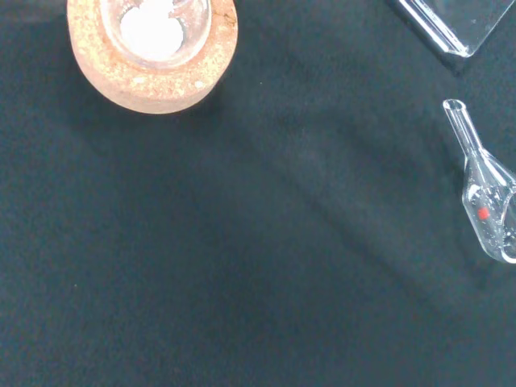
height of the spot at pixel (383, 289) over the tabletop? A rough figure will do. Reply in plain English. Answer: Measured up from the tabletop, the spot at pixel (383, 289) is at 0.00 meters.
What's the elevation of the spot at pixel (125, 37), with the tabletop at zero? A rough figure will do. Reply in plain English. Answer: Measured up from the tabletop, the spot at pixel (125, 37) is at 0.03 meters.
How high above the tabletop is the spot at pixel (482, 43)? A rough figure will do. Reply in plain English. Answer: Measured up from the tabletop, the spot at pixel (482, 43) is at 0.00 meters.
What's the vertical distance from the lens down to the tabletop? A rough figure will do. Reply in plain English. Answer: The lens's height over the tabletop is 0.26 meters.
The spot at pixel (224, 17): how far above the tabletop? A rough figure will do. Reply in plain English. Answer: Relative to the tabletop, the height of the spot at pixel (224, 17) is 0.03 meters.
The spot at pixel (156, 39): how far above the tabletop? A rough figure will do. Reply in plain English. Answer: Measured up from the tabletop, the spot at pixel (156, 39) is at 0.03 meters.
